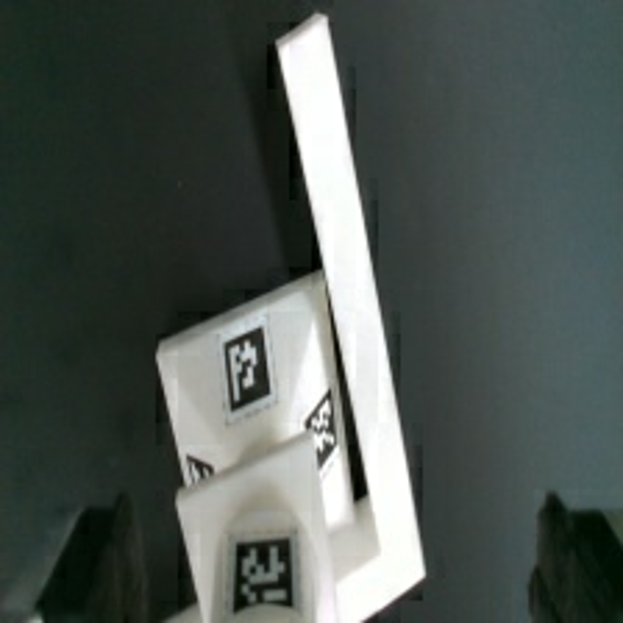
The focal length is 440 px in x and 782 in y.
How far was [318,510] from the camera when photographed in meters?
0.180

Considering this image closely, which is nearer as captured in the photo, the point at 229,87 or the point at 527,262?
the point at 229,87

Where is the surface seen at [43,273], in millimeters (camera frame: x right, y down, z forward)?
(-131, -9, 211)

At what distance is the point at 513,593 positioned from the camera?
290 millimetres

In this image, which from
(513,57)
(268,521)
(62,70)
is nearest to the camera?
(268,521)

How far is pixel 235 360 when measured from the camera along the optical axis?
0.217m

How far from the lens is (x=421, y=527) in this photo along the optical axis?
0.270m

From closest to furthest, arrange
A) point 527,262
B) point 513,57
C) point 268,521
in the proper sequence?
point 268,521 < point 513,57 < point 527,262

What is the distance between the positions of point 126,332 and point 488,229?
190 millimetres

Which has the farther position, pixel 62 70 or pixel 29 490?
pixel 29 490

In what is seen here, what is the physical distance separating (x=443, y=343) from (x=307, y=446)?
10.4cm

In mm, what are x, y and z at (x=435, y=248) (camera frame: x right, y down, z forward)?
(63, -17, 233)

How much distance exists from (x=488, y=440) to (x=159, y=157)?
20.3cm

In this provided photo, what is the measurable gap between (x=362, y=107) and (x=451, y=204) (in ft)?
0.184

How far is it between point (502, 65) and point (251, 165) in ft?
0.412

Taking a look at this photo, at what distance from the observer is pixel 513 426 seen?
262 millimetres

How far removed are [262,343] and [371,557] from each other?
0.088m

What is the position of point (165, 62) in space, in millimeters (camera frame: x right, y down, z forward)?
(-68, -62, 198)

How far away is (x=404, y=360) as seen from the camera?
244 mm

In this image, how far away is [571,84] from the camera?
0.730 feet

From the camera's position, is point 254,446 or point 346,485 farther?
point 346,485

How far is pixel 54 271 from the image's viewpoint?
0.694ft

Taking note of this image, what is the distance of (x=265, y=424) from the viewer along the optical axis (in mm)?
214
